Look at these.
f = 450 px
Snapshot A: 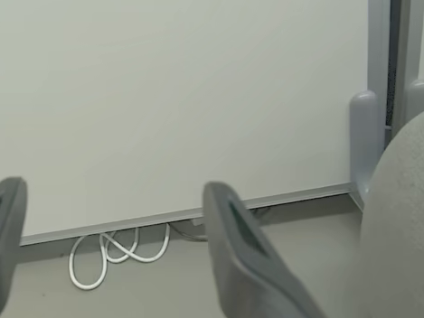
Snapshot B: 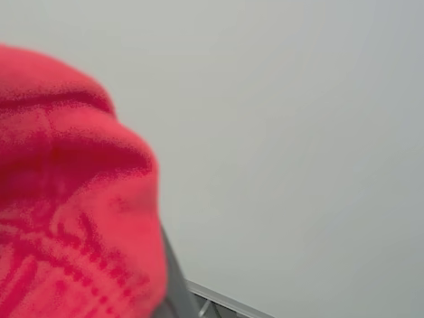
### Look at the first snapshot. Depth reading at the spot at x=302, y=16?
The z-distance from the camera to the spot at x=302, y=16 is 64 cm.

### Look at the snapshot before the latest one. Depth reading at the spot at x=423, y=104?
The distance between the lens and the spot at x=423, y=104 is 73 cm.

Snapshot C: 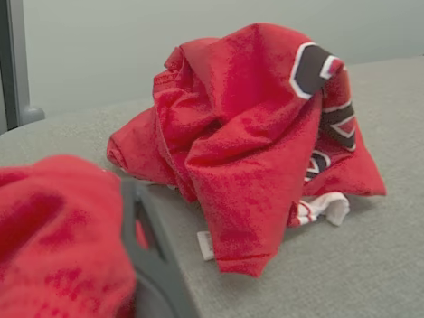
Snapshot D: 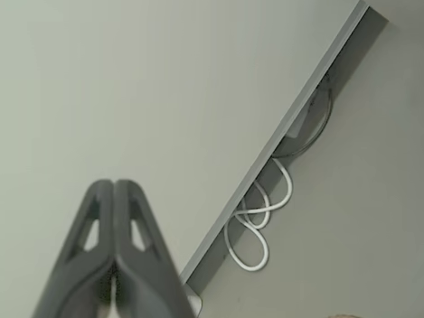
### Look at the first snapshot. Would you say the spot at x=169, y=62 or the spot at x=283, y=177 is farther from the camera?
When the spot at x=169, y=62 and the spot at x=283, y=177 are compared by camera distance, the farther is the spot at x=283, y=177.

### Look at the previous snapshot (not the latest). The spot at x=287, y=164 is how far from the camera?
In camera coordinates, the spot at x=287, y=164 has a depth of 24 cm.

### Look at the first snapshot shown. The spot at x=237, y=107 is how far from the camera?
The range from the camera to the spot at x=237, y=107 is 70 cm.

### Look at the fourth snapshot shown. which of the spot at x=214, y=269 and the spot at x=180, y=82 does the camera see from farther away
Comparing the spot at x=180, y=82 and the spot at x=214, y=269, the more distant object is the spot at x=214, y=269.

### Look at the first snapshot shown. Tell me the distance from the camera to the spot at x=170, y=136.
Relative to the camera, the spot at x=170, y=136 sits at a depth of 71 cm.

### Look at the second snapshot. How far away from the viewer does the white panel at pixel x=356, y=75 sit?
The range from the camera to the white panel at pixel x=356, y=75 is 50 cm.

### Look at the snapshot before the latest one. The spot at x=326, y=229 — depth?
The distance between the lens and the spot at x=326, y=229 is 29 cm.

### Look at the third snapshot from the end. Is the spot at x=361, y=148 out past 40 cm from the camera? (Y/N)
Y

